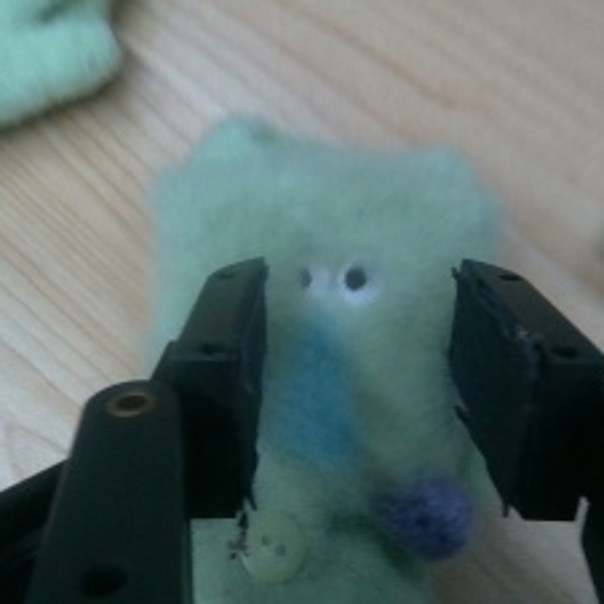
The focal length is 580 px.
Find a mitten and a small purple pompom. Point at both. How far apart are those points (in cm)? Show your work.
Mitten: at (346, 351), depth ≈ 10.7 cm
Small purple pompom: at (426, 517), depth ≈ 10.2 cm
Offset in the image plane ≈ 3.2 cm
Depth offset = 10.7 − 10.2 = 0.5 cm
Straight-line distance = √(offset in the image plane² + depth offset²) = √(3.2² + 0.5²) = 3.2 cm
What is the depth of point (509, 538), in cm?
11.5
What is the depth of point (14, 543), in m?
0.061
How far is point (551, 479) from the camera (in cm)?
7.3
